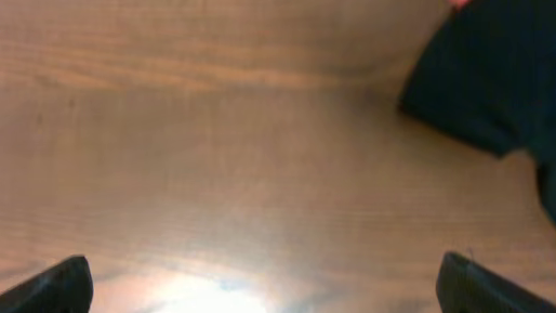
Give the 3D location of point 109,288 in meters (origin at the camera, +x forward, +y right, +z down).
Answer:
(0.319, -0.157, 0.123)

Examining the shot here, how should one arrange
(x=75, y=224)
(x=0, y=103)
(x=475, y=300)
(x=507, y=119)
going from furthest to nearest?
(x=0, y=103)
(x=75, y=224)
(x=507, y=119)
(x=475, y=300)

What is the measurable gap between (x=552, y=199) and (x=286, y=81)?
24.5 cm

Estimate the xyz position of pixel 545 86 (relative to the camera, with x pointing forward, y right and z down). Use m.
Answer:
(0.301, 0.223, -0.059)

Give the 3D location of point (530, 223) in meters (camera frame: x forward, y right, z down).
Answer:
(0.300, 0.210, 0.056)

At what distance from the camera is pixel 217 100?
33.9cm

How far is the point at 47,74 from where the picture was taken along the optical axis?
1.174 feet

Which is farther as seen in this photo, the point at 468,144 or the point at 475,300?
the point at 468,144

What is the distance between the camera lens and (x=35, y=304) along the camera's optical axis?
72 mm

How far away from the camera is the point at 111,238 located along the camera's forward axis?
32.6cm

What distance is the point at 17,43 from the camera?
36.6 cm

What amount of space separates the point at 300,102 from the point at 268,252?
0.14m

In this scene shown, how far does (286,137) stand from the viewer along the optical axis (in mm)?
328

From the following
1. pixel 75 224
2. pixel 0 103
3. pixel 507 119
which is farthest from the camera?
pixel 0 103

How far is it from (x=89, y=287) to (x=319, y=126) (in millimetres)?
257

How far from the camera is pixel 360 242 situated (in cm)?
30.9

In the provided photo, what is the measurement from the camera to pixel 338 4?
1.127ft

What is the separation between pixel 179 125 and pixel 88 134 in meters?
0.10

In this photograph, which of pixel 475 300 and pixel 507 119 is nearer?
pixel 475 300

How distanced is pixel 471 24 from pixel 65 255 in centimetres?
43.3

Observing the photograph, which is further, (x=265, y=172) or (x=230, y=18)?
(x=230, y=18)

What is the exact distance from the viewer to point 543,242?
29.7cm

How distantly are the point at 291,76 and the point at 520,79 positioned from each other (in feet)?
0.64
